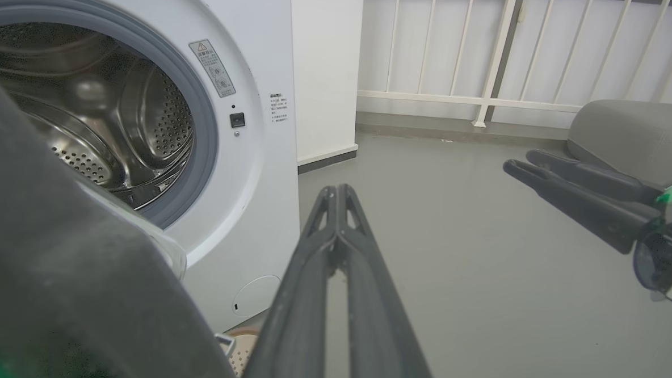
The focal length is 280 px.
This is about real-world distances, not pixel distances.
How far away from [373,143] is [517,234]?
2.924 ft

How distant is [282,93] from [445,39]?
1578mm

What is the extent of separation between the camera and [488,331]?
2.186 feet

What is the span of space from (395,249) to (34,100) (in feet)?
3.159

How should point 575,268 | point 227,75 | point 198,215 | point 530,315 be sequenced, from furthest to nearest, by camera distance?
point 575,268
point 530,315
point 198,215
point 227,75

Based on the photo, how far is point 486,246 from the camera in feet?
2.996

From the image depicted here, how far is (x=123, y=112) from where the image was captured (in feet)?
2.164

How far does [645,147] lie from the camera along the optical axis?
0.990 meters

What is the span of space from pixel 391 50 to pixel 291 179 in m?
1.521

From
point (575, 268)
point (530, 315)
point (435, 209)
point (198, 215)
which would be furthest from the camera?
point (435, 209)

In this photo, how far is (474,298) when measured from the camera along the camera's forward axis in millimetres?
746

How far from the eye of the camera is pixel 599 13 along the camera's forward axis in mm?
1314

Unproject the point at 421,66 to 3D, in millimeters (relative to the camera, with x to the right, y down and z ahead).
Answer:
(547, -786, 1741)

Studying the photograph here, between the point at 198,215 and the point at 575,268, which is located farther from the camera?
the point at 575,268

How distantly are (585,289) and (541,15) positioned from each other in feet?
4.736

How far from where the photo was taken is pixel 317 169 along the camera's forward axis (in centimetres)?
132.8

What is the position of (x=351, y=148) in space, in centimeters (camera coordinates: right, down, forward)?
(7.9, -20.4, 141.7)

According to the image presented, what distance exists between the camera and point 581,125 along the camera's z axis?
142.7cm

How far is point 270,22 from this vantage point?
394 mm

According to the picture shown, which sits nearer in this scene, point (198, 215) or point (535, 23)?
point (198, 215)

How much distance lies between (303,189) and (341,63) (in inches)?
22.22

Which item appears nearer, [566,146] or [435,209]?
[435,209]

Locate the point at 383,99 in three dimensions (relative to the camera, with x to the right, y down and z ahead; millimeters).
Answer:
(330, -627, 1924)
